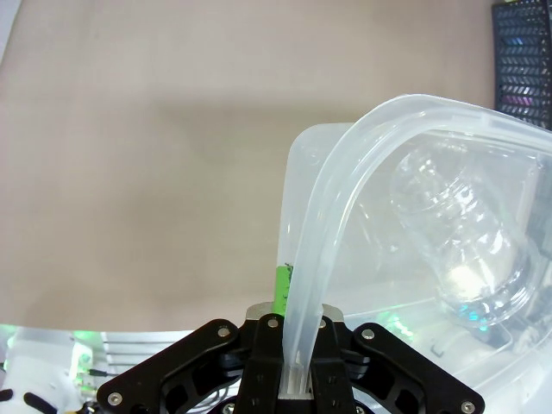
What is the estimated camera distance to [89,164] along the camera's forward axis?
0.274 m

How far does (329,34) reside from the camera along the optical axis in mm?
313

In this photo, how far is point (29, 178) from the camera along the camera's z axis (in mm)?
252

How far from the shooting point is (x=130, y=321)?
34.2cm

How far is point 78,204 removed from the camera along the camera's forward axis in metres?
0.281

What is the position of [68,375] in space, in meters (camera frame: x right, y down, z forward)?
(-0.341, 0.270, 0.382)

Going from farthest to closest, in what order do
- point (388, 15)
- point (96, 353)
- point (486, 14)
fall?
point (96, 353)
point (486, 14)
point (388, 15)

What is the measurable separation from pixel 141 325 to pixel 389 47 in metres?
0.470

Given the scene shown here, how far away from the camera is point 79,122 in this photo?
25.7 cm

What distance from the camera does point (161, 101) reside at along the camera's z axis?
280 mm

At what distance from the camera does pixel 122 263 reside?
0.317 metres

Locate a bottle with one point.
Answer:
(466, 234)

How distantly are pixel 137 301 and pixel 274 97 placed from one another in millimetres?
281

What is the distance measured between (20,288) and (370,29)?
1.739 feet

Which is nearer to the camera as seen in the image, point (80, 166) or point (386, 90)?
point (80, 166)

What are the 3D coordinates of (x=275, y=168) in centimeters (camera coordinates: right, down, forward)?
(0.0, -4.7, 34.4)

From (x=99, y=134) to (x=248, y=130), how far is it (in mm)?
155

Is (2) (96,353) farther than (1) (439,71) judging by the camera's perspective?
Yes
